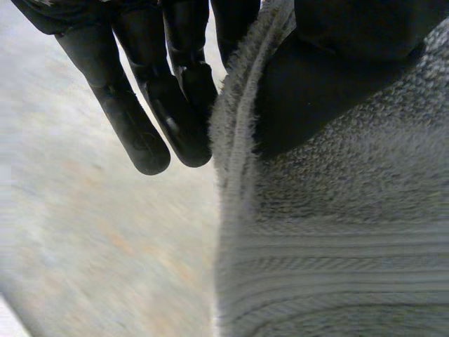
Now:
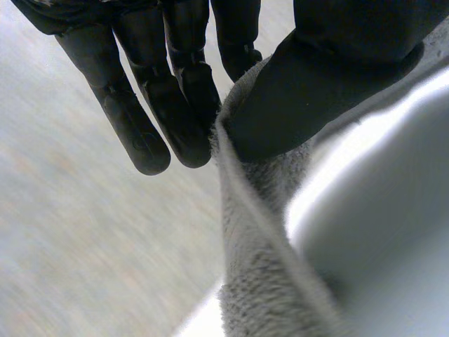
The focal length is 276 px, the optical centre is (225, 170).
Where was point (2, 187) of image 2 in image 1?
[169, 297]
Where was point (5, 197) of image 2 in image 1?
[172, 308]
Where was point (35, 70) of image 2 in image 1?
[182, 176]
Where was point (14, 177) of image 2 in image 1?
[177, 287]
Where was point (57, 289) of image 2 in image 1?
out of view
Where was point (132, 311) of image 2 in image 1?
out of view
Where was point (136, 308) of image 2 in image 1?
out of view
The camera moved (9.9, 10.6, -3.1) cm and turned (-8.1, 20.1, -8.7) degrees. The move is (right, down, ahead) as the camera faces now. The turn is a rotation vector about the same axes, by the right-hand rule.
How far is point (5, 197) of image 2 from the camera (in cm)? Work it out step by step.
In image 1: (172, 308)
Lens distortion: small
With the camera's turn undone = (172, 308) rotated by (8.1, -20.1, 8.7) degrees = (46, 261)
Disparity in y = 261 − 197 = 64 px
Pixels from centre = 261 − 170 = 91 px
Depth = (focal length × move down − pixels from centre × move ahead) ÷ disparity = (276 × 10.6 − 91 × (-3.1)) ÷ 64 = (2925.6 − (-282.1)) ÷ 64 = 3207.7 ÷ 64 = 50.1 cm
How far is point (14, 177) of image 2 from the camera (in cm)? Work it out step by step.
In image 1: (177, 287)
Lens distortion: small
With the camera's turn undone = (177, 287) rotated by (8.1, -20.1, 8.7) degrees = (55, 239)
Disparity in y = 239 − 177 = 62 px
Pixels from centre = 239 − 170 = 69 px
Depth = (focal length × move down − pixels from centre × move ahead) ÷ disparity = (276 × 10.6 − 69 × (-3.1)) ÷ 62 = (2925.6 − (-213.9)) ÷ 62 = 3139.5 ÷ 62 = 50.6 cm
